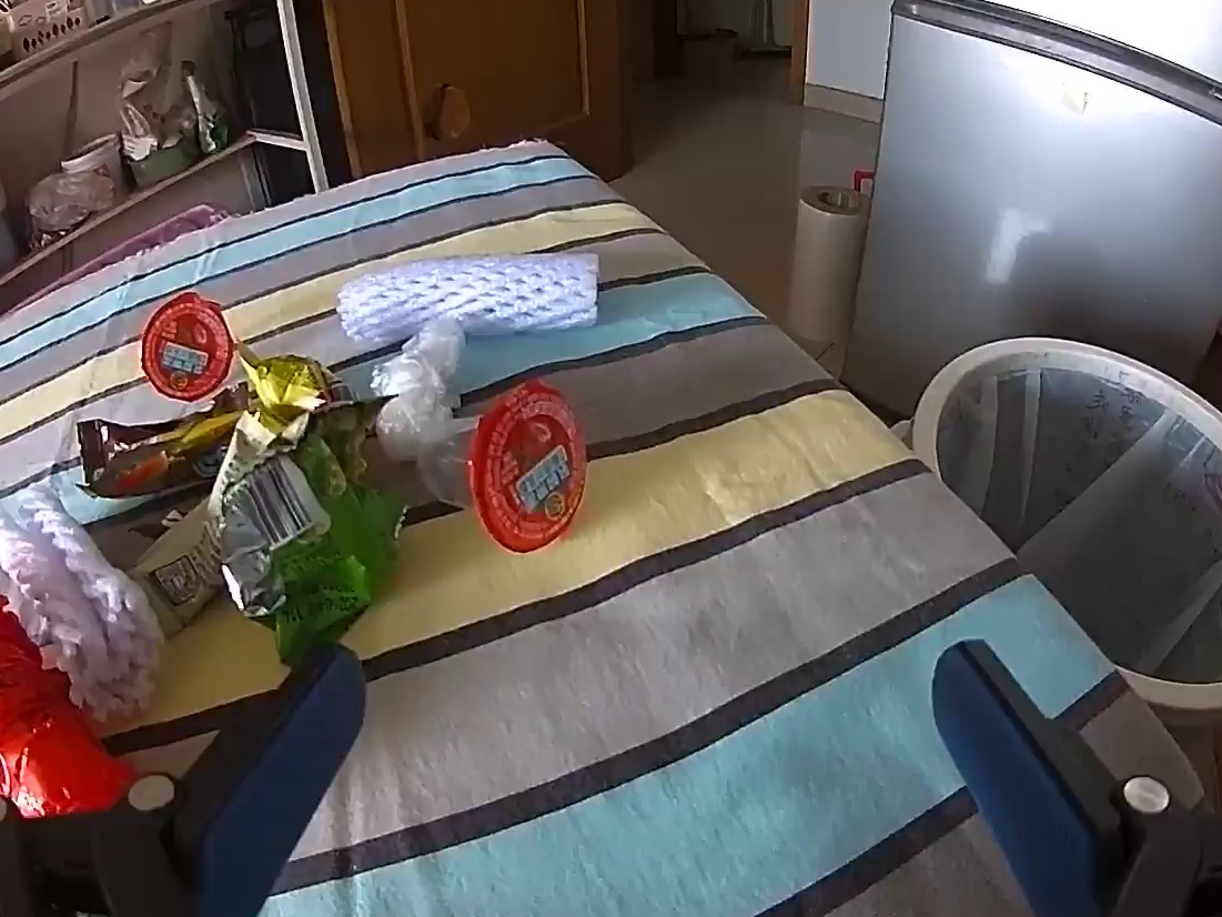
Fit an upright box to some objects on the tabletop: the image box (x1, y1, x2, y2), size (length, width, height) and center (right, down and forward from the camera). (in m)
green snack wrapper: [210, 352, 404, 665]; [0.115, 0.048, 0.063]; [-0.095, -0.007, 0.196] m

